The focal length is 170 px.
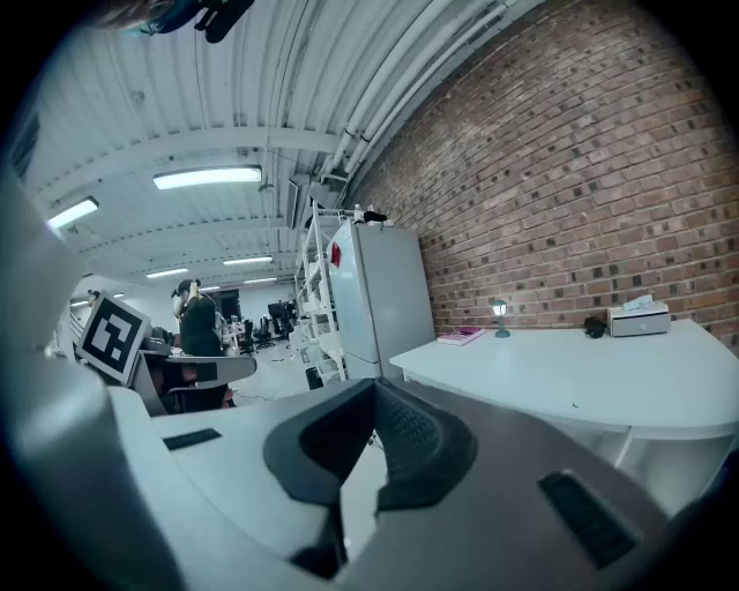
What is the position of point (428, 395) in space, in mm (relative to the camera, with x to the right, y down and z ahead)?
(29, 53, 81)

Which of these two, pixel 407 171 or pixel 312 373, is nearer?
pixel 407 171

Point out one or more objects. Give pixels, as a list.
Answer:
- person (198,323)

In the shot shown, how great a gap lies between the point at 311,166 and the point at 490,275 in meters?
2.483

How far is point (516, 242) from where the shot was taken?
720 mm

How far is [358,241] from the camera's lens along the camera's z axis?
99.2 centimetres

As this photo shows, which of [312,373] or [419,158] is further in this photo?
[312,373]

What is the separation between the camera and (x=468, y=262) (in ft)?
3.247

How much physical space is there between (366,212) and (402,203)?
0.488 meters

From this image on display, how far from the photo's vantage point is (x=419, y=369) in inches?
24.09

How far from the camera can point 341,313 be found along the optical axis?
1.264 metres

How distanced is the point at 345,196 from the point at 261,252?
325.6 centimetres

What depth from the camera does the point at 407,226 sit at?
1422 mm

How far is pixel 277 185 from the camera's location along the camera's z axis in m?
2.197

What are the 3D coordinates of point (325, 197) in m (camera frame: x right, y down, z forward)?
(-0.660, -1.333, 2.205)

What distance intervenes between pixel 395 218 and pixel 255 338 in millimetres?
5277

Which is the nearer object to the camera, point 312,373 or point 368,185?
point 368,185

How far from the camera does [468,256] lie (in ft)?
3.232
